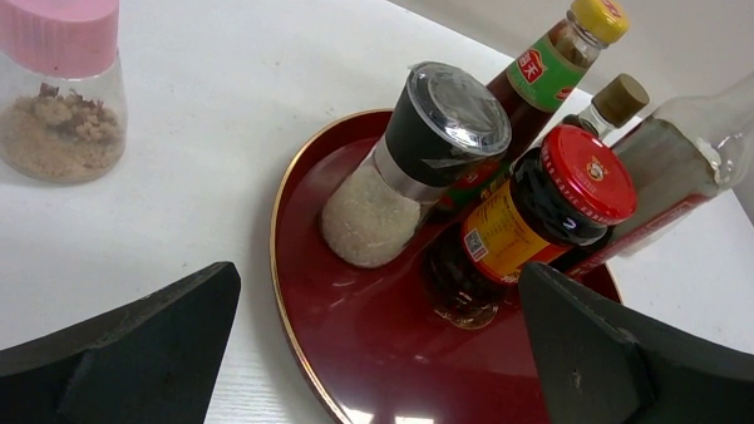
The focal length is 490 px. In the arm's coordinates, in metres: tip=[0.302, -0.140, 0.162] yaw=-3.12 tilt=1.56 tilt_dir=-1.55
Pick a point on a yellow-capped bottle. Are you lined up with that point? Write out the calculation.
Yellow-capped bottle: pixel (600, 14)
Where the gripper would land if lowered straight down: (243, 410)
Error right in the picture ≈ 0.104 m
Error up in the picture ≈ 0.167 m
Picture right, in the arm's axes = (cos(yaw), sin(yaw)) = (cos(-3.12), sin(-3.12)) = (-1.000, -0.022)
Picture up, in the arm's axes = (-sin(yaw), cos(yaw)) = (0.022, -1.000)
Move = error right * picture right + error up * picture up = 0.104 * (-1.000, -0.022) + 0.167 * (0.022, -1.000) = (-0.100, -0.169) m
Goal = tip + move = (0.302, -0.140) + (-0.100, -0.169) = (0.202, -0.309) m
Distance to move = sqrt((-0.100)^2 + (-0.169)^2) = 0.196 m
Lined up (within 0.02 m)? 0.196 >= 0.02, so no
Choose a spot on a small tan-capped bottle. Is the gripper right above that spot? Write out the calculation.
Small tan-capped bottle: pixel (619, 99)
Where the gripper would land if lowered straight down: (243, 410)
Error right in the picture ≈ 0.173 m
Error up in the picture ≈ 0.186 m
Picture right, in the arm's axes = (cos(yaw), sin(yaw)) = (cos(-3.12), sin(-3.12)) = (-1.000, -0.022)
Picture up, in the arm's axes = (-sin(yaw), cos(yaw)) = (0.022, -1.000)
Move = error right * picture right + error up * picture up = 0.173 * (-1.000, -0.022) + 0.186 * (0.022, -1.000) = (-0.169, -0.190) m
Goal = tip + move = (0.302, -0.140) + (-0.169, -0.190) = (0.133, -0.330) m
Distance to move = sqrt((-0.169)^2 + (-0.190)^2) = 0.254 m
Lined up (within 0.02 m)? 0.254 >= 0.02, so no
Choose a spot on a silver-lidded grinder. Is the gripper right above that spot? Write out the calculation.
Silver-lidded grinder: pixel (446, 118)
Where the gripper would land if lowered straight down: (243, 410)
Error right in the picture ≈ 0.038 m
Error up in the picture ≈ 0.104 m
Picture right, in the arm's axes = (cos(yaw), sin(yaw)) = (cos(-3.12), sin(-3.12)) = (-1.000, -0.022)
Picture up, in the arm's axes = (-sin(yaw), cos(yaw)) = (0.022, -1.000)
Move = error right * picture right + error up * picture up = 0.038 * (-1.000, -0.022) + 0.104 * (0.022, -1.000) = (-0.036, -0.105) m
Goal = tip + move = (0.302, -0.140) + (-0.036, -0.105) = (0.266, -0.245) m
Distance to move = sqrt((-0.036)^2 + (-0.105)^2) = 0.111 m
Lined up (within 0.02 m)? 0.111 >= 0.02, so no
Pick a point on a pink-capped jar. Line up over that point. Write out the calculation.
Pink-capped jar: pixel (57, 11)
Where the gripper would land if lowered straight down: (243, 410)
Error right in the picture ≈ -0.129 m
Error up in the picture ≈ 0.109 m
Picture right, in the arm's axes = (cos(yaw), sin(yaw)) = (cos(-3.12), sin(-3.12)) = (-1.000, -0.022)
Picture up, in the arm's axes = (-sin(yaw), cos(yaw)) = (0.022, -1.000)
Move = error right * picture right + error up * picture up = -0.129 * (-1.000, -0.022) + 0.109 * (0.022, -1.000) = (0.131, -0.106) m
Goal = tip + move = (0.302, -0.140) + (0.131, -0.106) = (0.433, -0.246) m
Distance to move = sqrt(0.131^2 + (-0.106)^2) = 0.169 m
Already lined up (within 0.02 m)? 0.169 >= 0.02, so no
